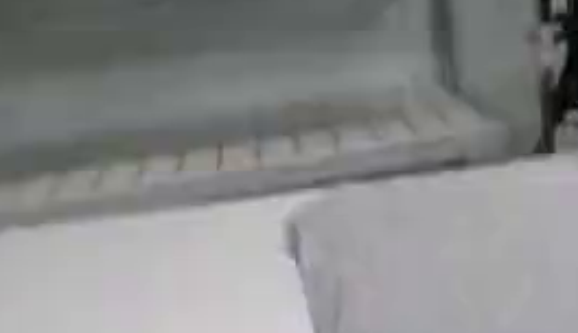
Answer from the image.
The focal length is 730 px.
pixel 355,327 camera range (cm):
43.0
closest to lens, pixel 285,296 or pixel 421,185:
pixel 285,296
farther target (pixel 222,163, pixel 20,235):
pixel 222,163
